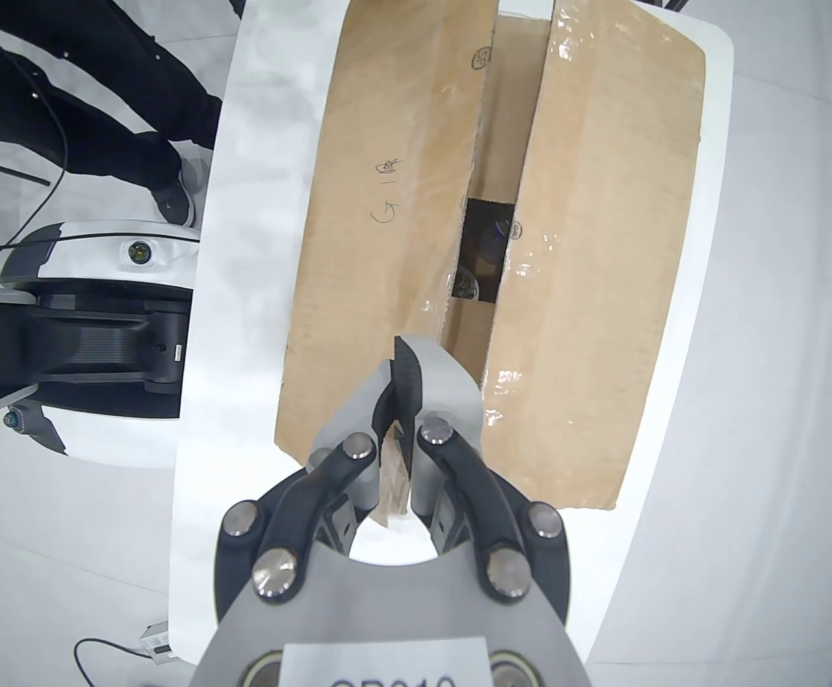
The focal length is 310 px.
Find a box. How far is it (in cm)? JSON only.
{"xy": [533, 156], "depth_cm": 15.1}
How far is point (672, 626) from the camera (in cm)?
100.3
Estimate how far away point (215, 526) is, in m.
0.41
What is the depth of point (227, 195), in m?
0.37
